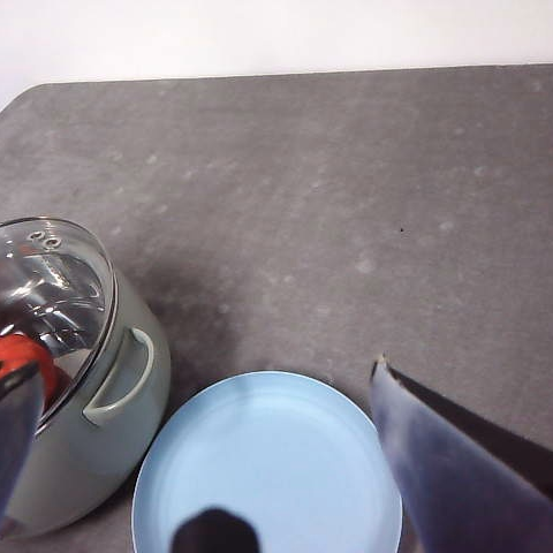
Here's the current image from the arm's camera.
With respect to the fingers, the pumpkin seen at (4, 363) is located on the left.
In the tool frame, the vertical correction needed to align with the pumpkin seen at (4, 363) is 15.4 centimeters down.
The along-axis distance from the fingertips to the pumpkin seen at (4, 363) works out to 26.4 centimeters.
